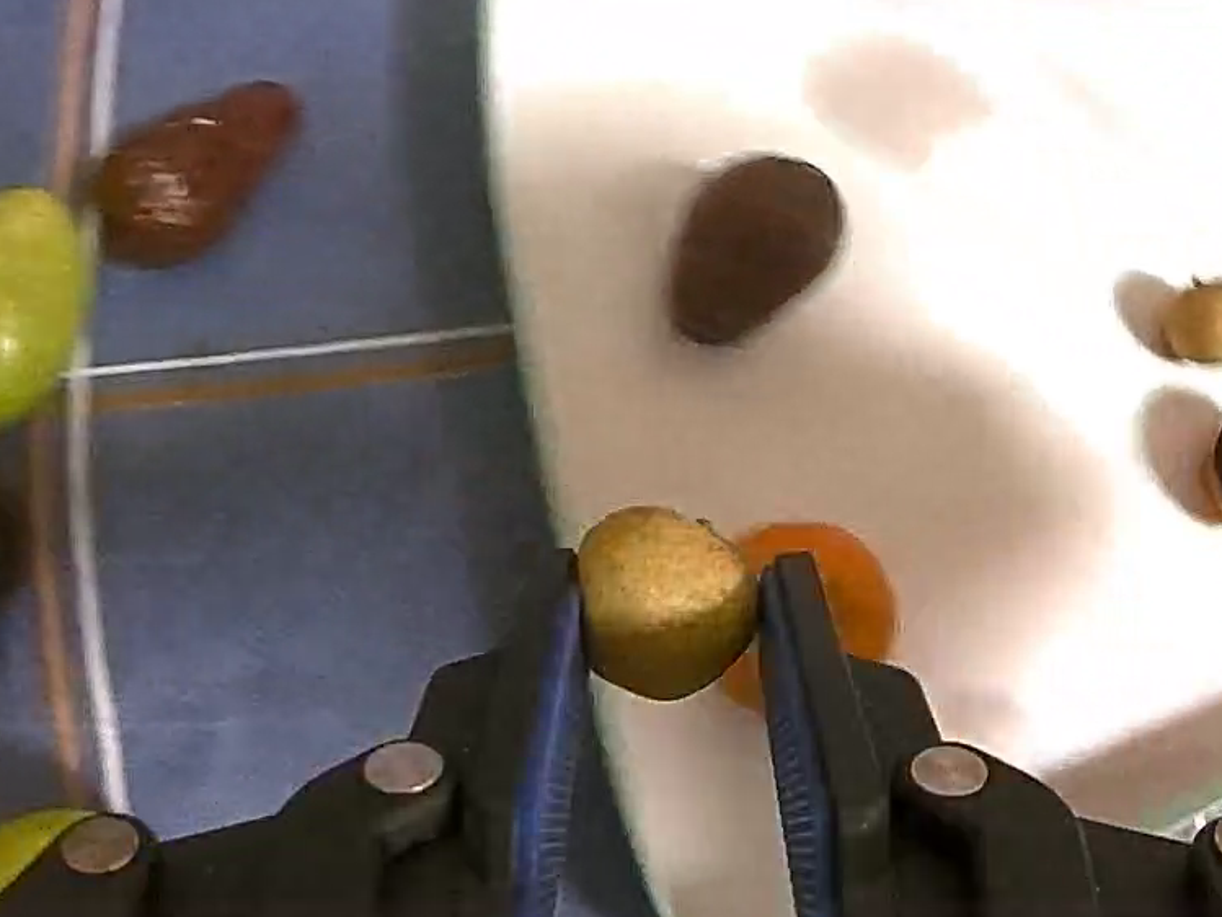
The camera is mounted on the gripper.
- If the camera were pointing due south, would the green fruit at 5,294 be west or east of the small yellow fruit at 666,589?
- east
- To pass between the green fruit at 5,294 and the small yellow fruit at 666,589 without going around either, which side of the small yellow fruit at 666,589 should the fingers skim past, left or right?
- left
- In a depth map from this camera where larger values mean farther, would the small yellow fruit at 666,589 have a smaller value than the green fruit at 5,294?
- yes
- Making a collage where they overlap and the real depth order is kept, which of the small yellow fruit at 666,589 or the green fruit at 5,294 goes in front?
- the small yellow fruit
